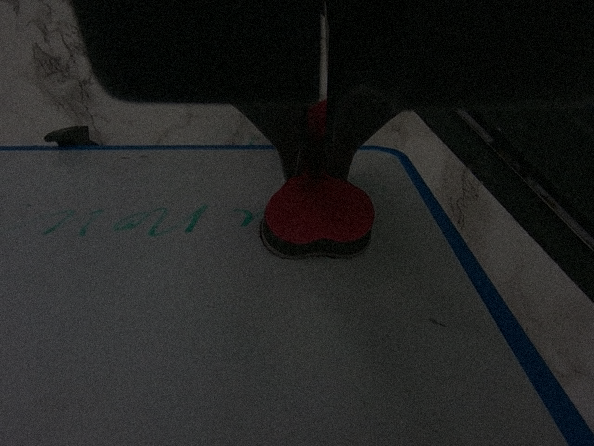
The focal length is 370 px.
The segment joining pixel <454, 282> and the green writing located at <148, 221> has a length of 4.6 in.
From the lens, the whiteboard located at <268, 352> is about 3.5 in away.
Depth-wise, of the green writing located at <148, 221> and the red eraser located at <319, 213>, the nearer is the red eraser.
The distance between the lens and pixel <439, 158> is 9.7 in.
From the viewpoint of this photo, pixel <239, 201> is 6.5 in away.
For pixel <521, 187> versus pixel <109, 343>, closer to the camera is pixel <109, 343>.
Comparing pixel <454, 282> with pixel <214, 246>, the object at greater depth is pixel <214, 246>.
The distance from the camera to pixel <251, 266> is 4.7 in.
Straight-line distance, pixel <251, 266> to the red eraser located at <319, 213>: 1.1 in.
